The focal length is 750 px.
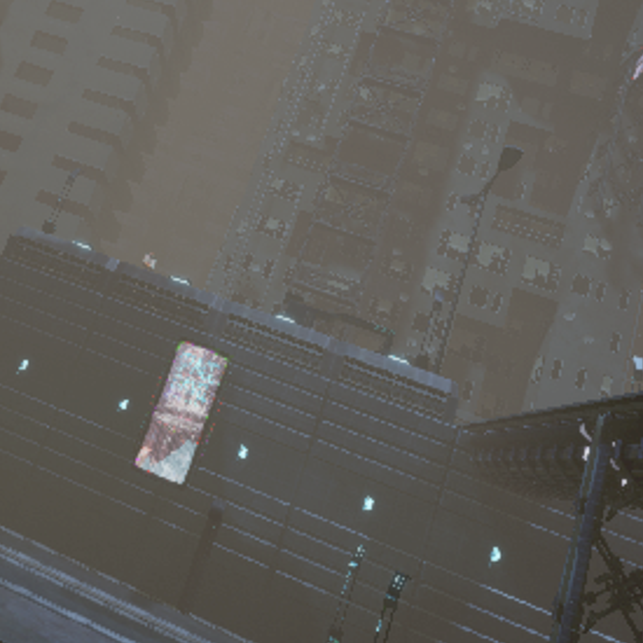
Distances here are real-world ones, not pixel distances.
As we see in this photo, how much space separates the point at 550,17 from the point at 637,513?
3444 centimetres

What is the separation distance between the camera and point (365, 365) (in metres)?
41.3

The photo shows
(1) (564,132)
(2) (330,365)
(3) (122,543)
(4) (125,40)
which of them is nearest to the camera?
(3) (122,543)

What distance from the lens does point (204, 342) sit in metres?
37.4

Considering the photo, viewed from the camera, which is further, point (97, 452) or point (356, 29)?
point (356, 29)

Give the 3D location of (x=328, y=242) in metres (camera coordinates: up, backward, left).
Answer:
(5.79, -53.18, -0.16)

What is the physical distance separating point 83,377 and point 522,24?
40.1 meters

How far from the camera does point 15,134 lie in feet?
173

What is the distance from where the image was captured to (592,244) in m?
56.0

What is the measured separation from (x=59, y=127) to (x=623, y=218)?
40505 mm

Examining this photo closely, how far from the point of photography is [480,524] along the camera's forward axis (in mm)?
37726

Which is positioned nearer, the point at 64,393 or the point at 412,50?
the point at 64,393

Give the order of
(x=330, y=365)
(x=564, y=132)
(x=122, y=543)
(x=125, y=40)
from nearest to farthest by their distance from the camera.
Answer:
(x=122, y=543)
(x=330, y=365)
(x=125, y=40)
(x=564, y=132)

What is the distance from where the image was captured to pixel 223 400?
3729 centimetres

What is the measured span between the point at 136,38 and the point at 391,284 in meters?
27.3

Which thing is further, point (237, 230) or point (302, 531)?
point (237, 230)

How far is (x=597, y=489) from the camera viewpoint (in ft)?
80.8

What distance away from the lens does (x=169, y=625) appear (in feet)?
103

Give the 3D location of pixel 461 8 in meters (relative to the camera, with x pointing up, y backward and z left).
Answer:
(23.65, -56.58, -10.21)

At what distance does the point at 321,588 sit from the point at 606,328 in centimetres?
2845

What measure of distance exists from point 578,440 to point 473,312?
90.4 feet

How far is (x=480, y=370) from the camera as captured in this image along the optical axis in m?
55.0

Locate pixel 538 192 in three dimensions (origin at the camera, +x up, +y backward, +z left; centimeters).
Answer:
(1029, -6103, -1582)
